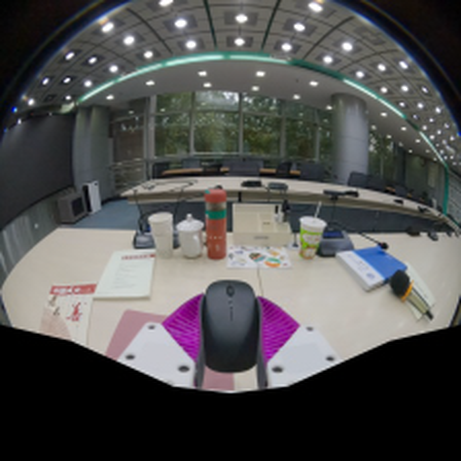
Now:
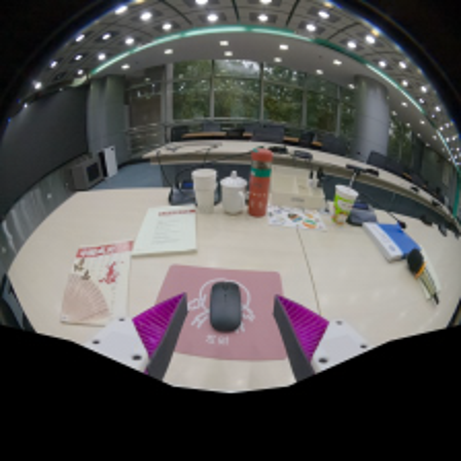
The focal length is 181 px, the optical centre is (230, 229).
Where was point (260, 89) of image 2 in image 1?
[239, 121]
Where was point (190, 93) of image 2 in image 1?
[173, 127]
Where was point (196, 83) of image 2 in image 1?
[179, 116]
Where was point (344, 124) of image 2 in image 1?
[324, 148]
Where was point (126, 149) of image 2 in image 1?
[110, 184]
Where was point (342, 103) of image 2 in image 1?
[320, 128]
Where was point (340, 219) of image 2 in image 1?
[308, 253]
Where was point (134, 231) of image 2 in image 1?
[99, 274]
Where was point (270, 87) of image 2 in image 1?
[250, 118]
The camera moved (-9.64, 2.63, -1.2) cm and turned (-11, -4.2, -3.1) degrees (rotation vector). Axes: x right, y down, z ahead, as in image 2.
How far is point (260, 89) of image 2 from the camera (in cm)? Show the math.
In image 1: (239, 121)
Lens distortion: too large to triangulate
Depth by eye ~ 373.7 cm
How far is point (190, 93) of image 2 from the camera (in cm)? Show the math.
In image 1: (173, 127)
Lens distortion: too large to triangulate
Depth by eye ~ 380.2 cm
